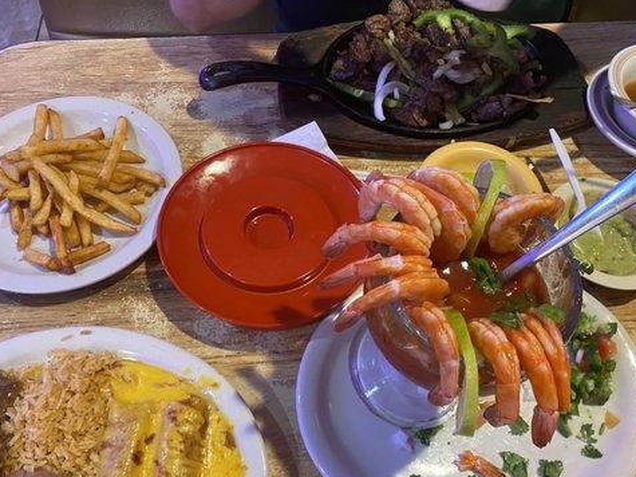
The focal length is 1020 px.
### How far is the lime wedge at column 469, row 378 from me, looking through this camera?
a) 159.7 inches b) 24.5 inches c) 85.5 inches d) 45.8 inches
b)

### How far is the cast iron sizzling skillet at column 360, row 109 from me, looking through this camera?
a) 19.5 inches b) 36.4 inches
b)

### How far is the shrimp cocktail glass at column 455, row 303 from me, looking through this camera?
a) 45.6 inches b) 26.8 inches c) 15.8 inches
b)

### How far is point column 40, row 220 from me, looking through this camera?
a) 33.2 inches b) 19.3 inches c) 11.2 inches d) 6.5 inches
a)

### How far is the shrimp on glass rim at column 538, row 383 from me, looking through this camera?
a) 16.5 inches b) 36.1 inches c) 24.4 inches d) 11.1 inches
c)

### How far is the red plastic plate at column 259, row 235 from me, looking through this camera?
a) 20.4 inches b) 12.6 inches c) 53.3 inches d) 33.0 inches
d)

